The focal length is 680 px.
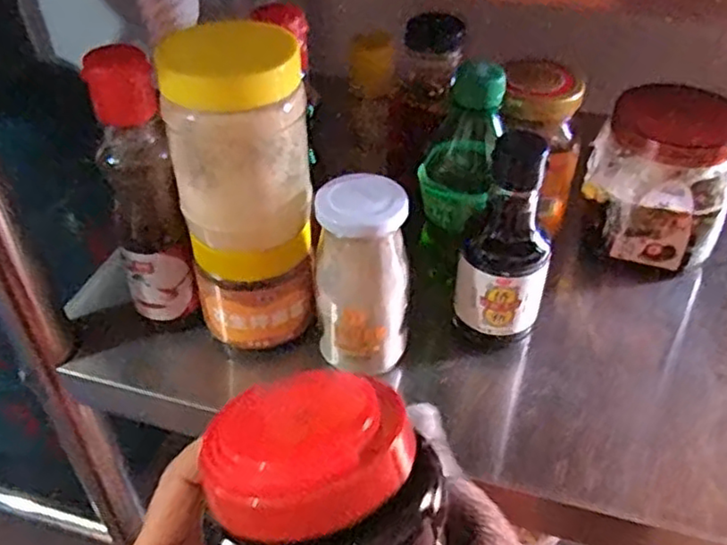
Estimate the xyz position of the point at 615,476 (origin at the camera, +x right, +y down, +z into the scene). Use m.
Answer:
(0.136, 0.110, 0.366)

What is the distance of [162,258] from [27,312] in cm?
8.9

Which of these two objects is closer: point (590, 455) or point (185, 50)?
point (185, 50)

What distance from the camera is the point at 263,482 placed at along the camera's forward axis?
0.209m

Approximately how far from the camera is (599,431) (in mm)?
383

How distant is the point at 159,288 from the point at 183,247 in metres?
0.033

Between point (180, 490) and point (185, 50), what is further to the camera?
point (185, 50)

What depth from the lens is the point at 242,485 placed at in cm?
21.2

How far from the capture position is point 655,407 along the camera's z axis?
0.396 metres

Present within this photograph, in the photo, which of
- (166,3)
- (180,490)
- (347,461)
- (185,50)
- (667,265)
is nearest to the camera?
(347,461)

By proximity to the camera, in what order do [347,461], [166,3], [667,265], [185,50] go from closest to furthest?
1. [347,461]
2. [185,50]
3. [166,3]
4. [667,265]

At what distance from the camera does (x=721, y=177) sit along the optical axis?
1.443 ft

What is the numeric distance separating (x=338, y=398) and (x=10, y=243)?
258 millimetres

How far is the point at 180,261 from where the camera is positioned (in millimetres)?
417

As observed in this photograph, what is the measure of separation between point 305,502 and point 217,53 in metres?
0.229

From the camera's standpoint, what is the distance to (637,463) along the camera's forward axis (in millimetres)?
371

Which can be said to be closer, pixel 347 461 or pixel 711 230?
pixel 347 461

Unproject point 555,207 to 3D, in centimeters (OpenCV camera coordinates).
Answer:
(13.7, -4.6, 48.4)

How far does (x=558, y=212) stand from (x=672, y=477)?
199 mm

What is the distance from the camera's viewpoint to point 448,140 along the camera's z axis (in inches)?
16.82

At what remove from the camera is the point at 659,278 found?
19.08 inches

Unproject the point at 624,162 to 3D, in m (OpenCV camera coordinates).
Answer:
(0.174, -0.073, 0.452)

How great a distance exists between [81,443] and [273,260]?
20.5 centimetres
